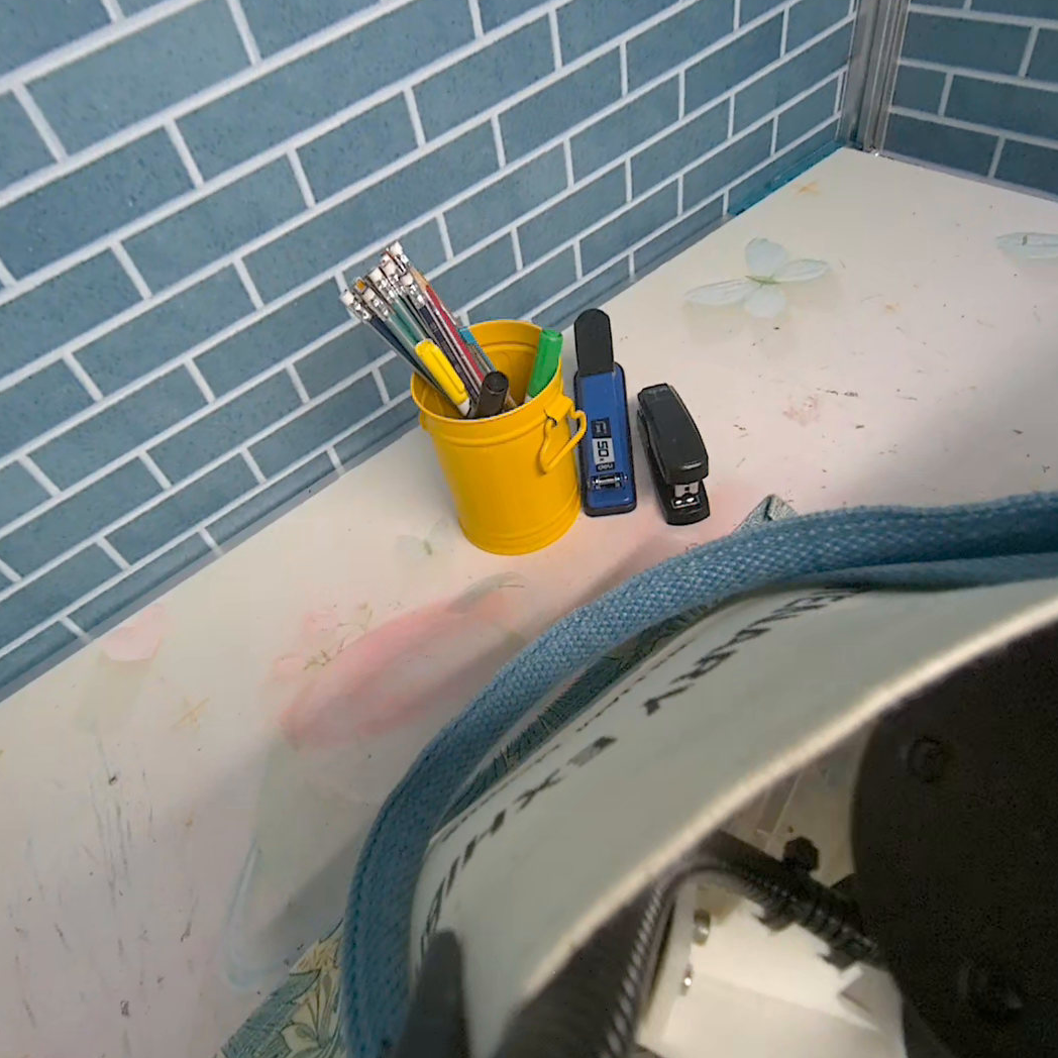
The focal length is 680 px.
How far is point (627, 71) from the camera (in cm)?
54.5
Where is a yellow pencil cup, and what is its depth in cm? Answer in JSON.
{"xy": [503, 456], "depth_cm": 41.8}
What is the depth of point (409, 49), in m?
0.45
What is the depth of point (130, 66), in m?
0.38
